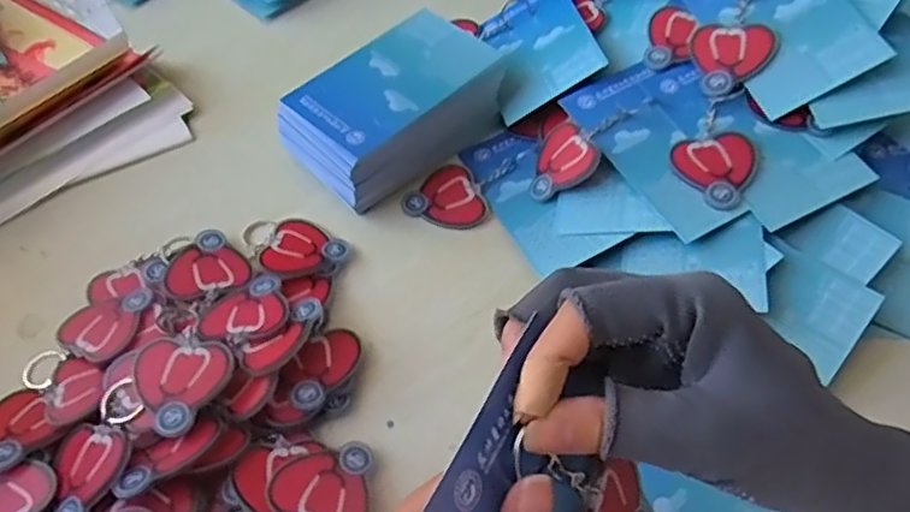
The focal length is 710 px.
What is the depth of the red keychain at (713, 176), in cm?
42.8
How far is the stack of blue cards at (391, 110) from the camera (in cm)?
49.0
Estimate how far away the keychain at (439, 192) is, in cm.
47.1
